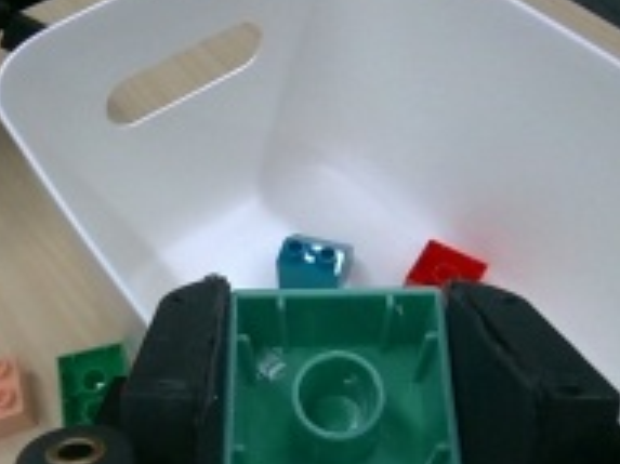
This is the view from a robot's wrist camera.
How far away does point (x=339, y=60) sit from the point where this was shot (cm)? 36.1cm
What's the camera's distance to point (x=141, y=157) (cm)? 33.6cm
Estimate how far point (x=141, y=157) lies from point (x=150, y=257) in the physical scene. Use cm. 6.0cm
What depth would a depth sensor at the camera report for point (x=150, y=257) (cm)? 37.1cm
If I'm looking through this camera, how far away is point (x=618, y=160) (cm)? 27.2cm
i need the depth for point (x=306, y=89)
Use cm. 37.6cm
